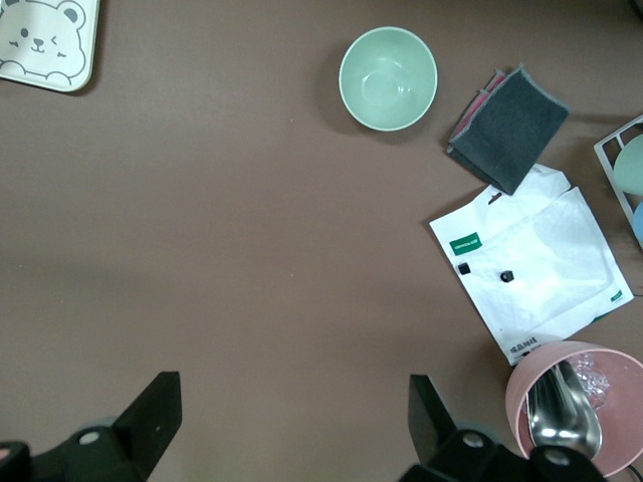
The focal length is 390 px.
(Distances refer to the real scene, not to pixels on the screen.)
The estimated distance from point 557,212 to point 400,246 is 0.231 meters.
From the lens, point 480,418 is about 0.612 meters away.
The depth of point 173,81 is 0.507 meters.
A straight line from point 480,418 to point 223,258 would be 0.471 meters long.
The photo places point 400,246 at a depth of 0.559 meters.
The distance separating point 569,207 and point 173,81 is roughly 0.575 meters.
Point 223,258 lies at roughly 0.550 meters from the camera.
